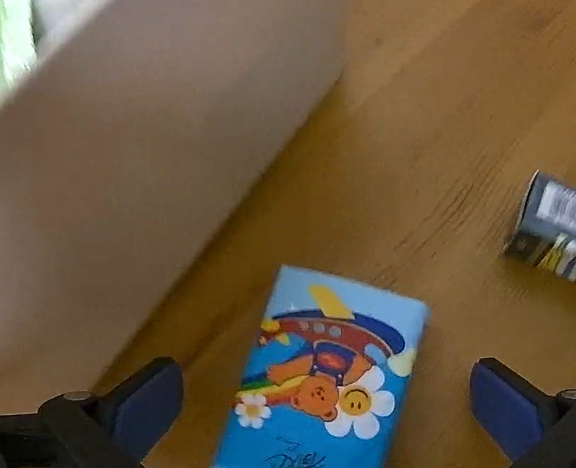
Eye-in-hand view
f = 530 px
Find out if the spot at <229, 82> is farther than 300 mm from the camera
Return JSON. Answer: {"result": false}
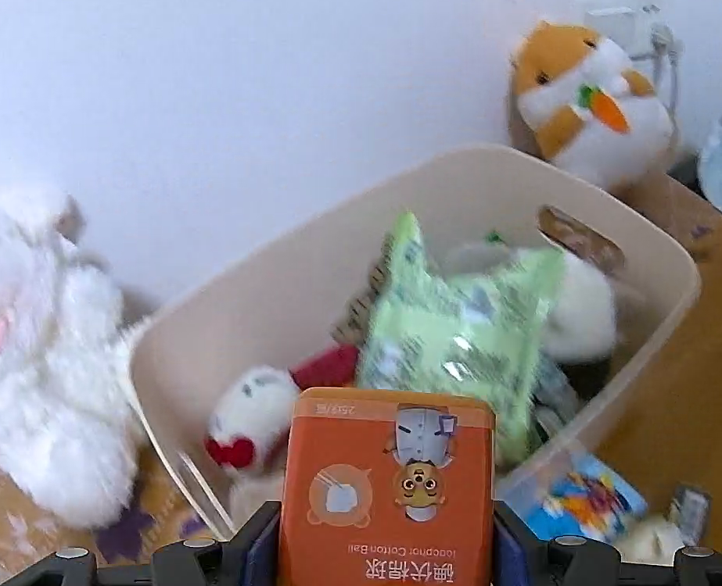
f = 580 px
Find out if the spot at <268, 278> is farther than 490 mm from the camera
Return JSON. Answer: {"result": false}
